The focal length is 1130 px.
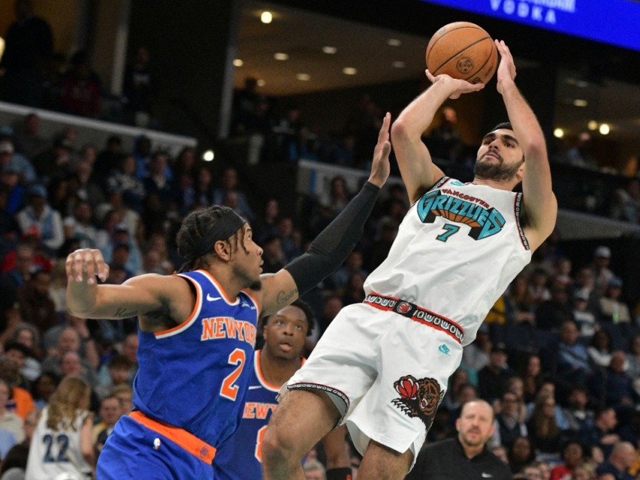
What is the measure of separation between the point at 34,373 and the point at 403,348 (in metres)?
6.24

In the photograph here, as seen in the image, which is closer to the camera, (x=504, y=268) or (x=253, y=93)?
(x=504, y=268)

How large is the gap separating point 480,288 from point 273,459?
1185 mm

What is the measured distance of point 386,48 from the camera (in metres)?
21.7

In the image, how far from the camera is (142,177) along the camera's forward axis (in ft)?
48.5

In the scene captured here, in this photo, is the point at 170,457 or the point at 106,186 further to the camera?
the point at 106,186

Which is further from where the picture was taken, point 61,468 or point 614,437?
point 614,437

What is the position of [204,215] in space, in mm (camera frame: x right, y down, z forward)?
(-533, -115, 5249)

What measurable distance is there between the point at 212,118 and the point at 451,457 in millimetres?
11984

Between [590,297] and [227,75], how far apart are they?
700 cm

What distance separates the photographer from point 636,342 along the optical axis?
16200 mm

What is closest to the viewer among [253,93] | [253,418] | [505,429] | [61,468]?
[253,418]

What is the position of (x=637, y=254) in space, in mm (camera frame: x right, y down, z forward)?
(5240, 236, 18661)

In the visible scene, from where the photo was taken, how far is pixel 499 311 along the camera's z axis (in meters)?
15.3

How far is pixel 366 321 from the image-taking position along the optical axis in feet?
16.5

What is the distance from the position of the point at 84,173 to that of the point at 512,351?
19.0ft

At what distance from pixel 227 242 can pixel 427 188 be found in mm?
1018

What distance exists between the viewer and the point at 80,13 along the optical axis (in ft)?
61.7

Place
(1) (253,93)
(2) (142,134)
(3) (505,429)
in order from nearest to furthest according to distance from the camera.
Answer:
(3) (505,429)
(2) (142,134)
(1) (253,93)

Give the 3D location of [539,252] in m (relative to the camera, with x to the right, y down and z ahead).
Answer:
(3.47, 0.20, 17.88)

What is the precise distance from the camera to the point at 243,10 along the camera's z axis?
19.8m

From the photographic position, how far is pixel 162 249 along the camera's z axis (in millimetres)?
12786

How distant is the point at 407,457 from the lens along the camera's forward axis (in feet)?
16.2
